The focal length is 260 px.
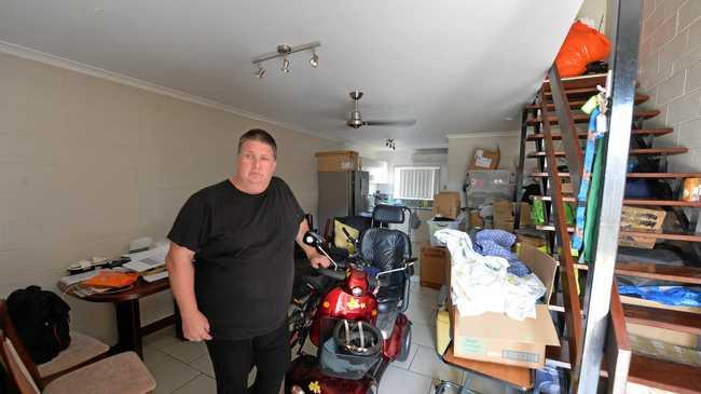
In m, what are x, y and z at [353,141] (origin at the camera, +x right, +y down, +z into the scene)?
(0.06, -1.22, 5.78)

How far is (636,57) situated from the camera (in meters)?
0.74

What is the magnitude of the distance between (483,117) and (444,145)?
8.35 ft

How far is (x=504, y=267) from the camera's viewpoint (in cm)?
144

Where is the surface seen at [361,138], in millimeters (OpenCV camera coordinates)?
(234, -1204, 5395)

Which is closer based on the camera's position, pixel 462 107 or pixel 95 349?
pixel 95 349

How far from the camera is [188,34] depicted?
5.09 feet

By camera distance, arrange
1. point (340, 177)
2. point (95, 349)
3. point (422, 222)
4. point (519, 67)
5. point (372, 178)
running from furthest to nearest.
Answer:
point (372, 178)
point (422, 222)
point (340, 177)
point (519, 67)
point (95, 349)

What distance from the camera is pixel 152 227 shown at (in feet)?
8.18

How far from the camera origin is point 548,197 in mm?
1773

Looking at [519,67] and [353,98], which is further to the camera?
[353,98]

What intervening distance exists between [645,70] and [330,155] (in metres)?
3.65

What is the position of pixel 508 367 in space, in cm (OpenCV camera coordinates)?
(75, 81, 123)

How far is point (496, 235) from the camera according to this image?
1.83 meters

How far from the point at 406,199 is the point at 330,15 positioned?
19.9 feet

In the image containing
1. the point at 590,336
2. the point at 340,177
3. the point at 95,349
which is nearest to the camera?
the point at 590,336

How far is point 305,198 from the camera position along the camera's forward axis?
175 inches

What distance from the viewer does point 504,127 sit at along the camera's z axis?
13.3 ft

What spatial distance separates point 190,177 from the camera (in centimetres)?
280

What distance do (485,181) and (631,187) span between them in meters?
2.18

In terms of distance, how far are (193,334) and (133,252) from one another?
1840 mm

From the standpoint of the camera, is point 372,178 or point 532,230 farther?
point 372,178

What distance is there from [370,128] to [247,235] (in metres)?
3.60
